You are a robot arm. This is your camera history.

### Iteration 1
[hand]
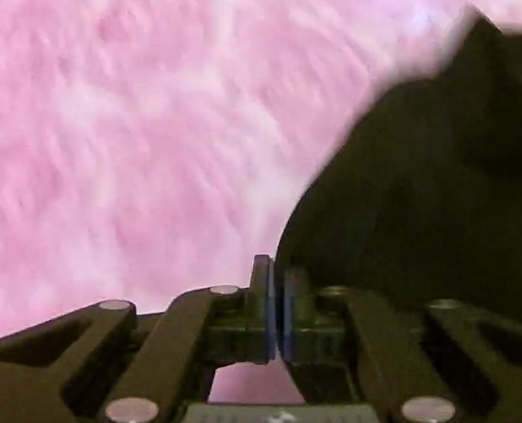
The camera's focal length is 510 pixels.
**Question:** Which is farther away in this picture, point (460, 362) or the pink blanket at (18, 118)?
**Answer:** The pink blanket at (18, 118).

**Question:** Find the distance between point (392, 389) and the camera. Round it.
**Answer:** The depth is 7 cm.


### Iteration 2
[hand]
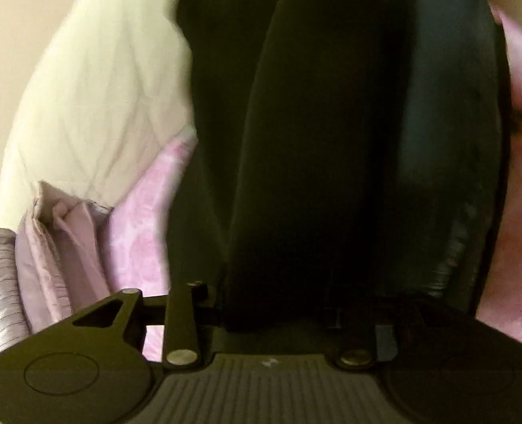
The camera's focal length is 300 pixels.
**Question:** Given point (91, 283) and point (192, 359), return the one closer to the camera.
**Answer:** Point (192, 359), I think.

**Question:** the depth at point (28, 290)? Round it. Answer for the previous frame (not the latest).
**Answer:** I'd say 26 cm.

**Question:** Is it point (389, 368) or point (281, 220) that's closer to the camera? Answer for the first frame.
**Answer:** It's point (389, 368).

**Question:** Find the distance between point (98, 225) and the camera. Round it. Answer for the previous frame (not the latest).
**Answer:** Roughly 27 cm from the viewpoint.

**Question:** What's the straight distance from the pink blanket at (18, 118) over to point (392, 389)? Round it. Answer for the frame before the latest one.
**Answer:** Roughly 30 cm.

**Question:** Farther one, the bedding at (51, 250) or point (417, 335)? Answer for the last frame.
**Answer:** Farther: the bedding at (51, 250)

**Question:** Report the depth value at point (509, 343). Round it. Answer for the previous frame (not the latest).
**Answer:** It's roughly 8 cm from the lens.

